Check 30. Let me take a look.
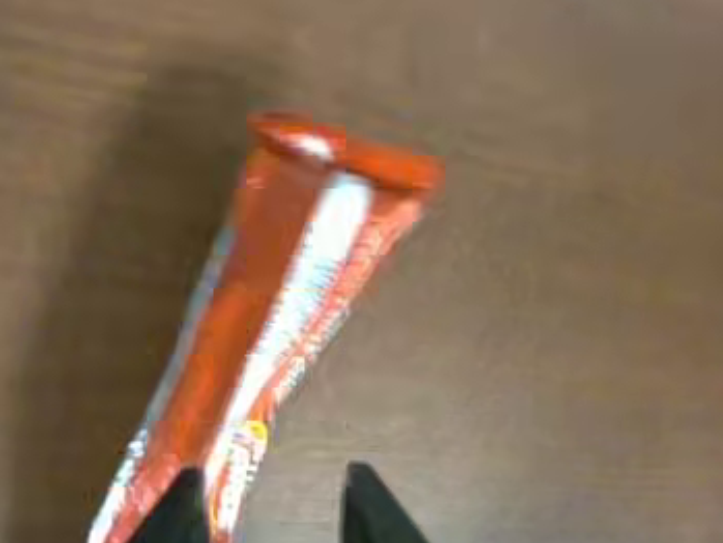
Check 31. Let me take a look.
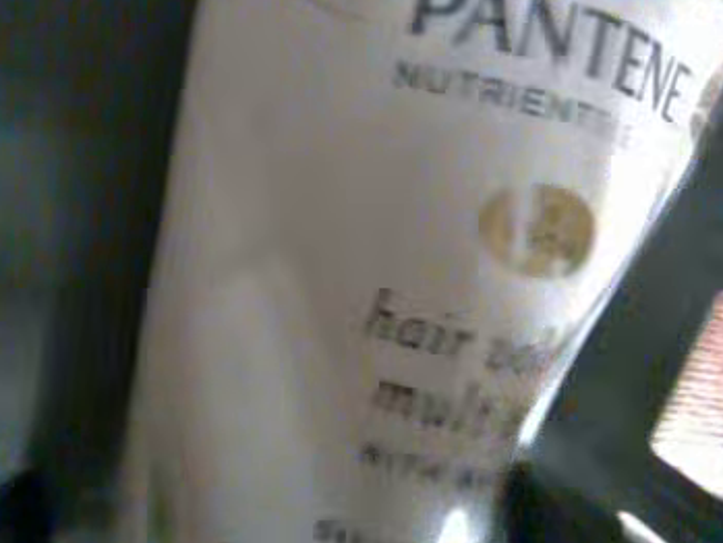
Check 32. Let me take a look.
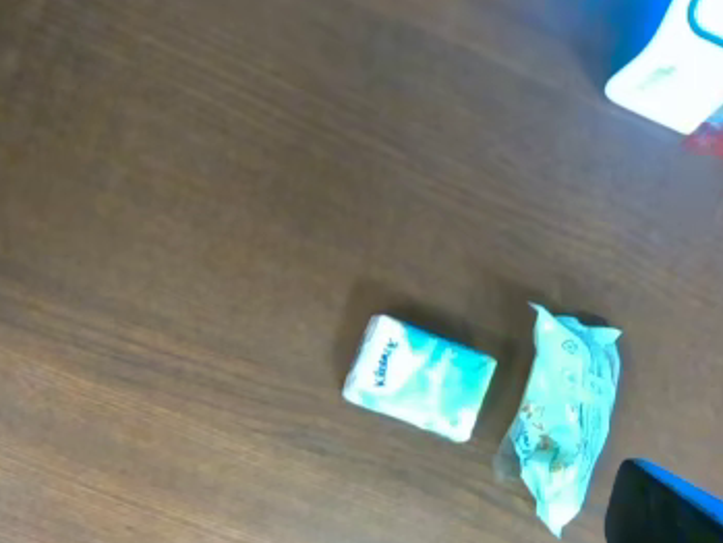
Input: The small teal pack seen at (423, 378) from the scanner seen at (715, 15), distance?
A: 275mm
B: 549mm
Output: A
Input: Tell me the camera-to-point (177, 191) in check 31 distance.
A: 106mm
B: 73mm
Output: B
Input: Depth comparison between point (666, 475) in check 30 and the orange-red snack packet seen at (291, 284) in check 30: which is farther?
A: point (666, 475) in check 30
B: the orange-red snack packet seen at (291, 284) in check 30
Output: A
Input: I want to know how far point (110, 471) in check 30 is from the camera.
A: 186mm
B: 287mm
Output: A
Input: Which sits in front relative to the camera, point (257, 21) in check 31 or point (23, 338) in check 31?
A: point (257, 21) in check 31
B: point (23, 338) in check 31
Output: A
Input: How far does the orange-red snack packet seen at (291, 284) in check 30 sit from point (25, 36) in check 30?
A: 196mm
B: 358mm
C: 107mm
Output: C
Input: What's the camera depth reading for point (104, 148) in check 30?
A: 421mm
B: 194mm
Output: B
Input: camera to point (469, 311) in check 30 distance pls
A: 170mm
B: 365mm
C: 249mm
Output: C
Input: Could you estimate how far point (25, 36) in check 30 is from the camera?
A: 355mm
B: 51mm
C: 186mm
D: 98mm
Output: C
